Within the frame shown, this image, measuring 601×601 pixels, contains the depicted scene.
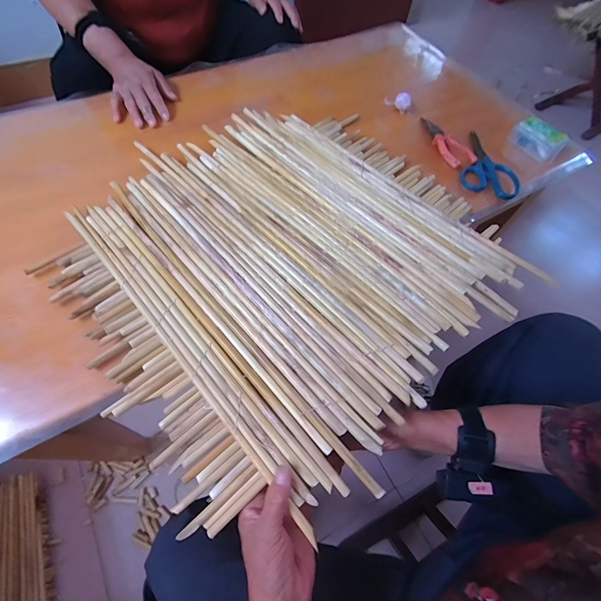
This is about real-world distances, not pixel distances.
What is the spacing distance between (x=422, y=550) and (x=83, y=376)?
2.198 ft

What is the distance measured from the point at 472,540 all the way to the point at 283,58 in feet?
2.93

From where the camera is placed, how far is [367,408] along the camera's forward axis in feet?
1.13

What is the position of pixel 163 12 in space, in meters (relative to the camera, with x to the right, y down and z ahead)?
(-0.302, -0.637, 0.701)

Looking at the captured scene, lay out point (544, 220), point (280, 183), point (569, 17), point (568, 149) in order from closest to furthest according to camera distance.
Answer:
point (280, 183)
point (568, 149)
point (544, 220)
point (569, 17)

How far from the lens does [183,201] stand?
0.47 m

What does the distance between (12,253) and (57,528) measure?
0.56 meters

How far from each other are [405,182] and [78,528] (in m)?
0.92

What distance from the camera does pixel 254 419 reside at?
0.33 metres

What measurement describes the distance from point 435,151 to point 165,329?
1.793ft

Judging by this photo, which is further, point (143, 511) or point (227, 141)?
point (143, 511)

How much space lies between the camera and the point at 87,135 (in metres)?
0.61

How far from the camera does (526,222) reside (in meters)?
0.91

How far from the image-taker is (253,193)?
1.620 feet

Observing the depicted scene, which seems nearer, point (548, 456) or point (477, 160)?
point (548, 456)

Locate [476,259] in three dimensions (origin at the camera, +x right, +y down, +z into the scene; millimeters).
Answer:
(243, -57, 438)

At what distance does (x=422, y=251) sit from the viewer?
449mm

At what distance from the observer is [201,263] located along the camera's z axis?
42.0 centimetres

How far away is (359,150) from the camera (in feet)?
1.84

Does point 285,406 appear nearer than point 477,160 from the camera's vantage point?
Yes

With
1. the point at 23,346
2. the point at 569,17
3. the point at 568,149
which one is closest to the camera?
the point at 23,346

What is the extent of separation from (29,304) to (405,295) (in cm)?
47.8

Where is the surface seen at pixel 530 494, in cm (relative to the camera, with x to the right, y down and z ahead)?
(28.2, 23.7, 38.8)
